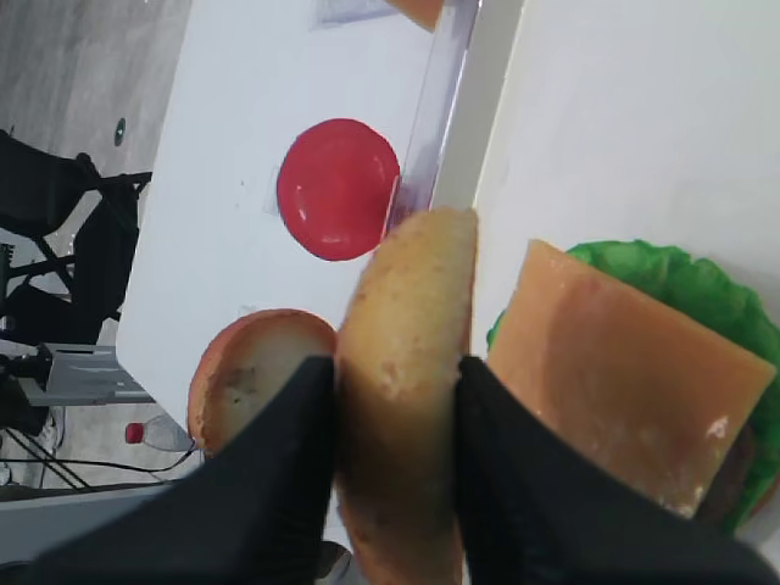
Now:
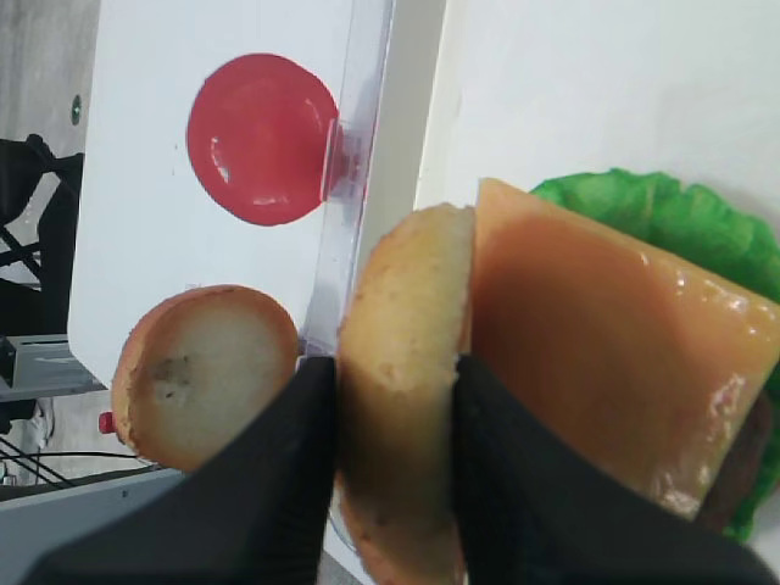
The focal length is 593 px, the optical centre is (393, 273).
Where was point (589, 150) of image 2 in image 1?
[617, 221]
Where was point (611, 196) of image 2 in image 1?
[634, 262]
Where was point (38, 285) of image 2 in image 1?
[68, 296]
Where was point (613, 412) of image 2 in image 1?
[626, 435]
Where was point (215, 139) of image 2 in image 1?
[299, 186]
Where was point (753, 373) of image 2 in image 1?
[739, 410]
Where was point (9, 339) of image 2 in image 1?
[46, 345]
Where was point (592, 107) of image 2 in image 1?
[622, 187]
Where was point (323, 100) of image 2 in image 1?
[388, 158]
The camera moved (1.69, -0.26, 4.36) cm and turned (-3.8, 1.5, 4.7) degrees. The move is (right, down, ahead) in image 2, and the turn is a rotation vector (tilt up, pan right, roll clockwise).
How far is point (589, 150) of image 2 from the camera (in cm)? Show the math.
Match in image 1: (617, 221)
Lens distortion: small
Without the rotation = (617, 221) rotated by (3.8, -1.5, -4.7) degrees = (595, 164)
Parallax in y = 164 - 150 = 14 px
Pixels from centre = 164 - 273 = -109 px
Depth = (focal length * move down - pixels from centre * move ahead) / parallax = (593 * (-0.26) - (-109) * 4.36) / 14 = (-154.18 - (-475.24)) / 14 = 321.06 / 14 = 22.9 cm
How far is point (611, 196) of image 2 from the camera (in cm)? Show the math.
Match in image 1: (634, 262)
Lens distortion: small
Without the rotation = (634, 262) rotated by (3.8, -1.5, -4.7) degrees = (614, 204)
Parallax in y = 204 - 196 = 8 px, too small to triangulate
Depth: about 18.8 cm
